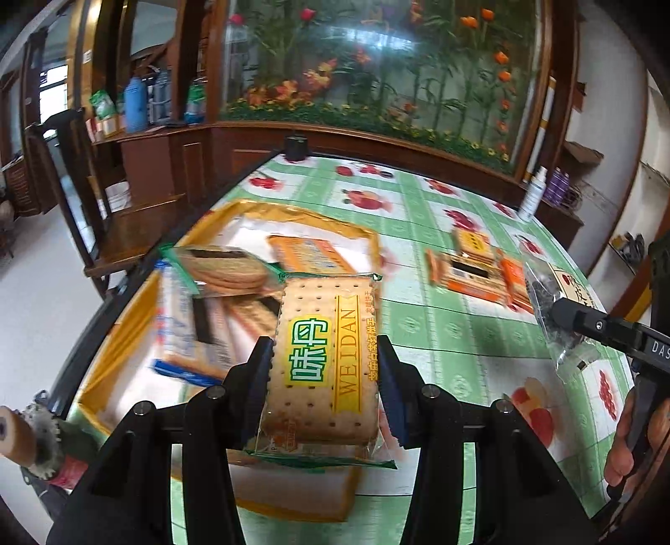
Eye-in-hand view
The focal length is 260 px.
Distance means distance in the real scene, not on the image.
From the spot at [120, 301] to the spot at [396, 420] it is 0.26 m.
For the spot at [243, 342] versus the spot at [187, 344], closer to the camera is the spot at [187, 344].
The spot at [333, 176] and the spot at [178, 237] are 0.36 m apart.
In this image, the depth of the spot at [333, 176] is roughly 0.53 m.
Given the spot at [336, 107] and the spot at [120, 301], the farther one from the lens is the spot at [336, 107].
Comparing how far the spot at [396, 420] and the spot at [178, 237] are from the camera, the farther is the spot at [178, 237].
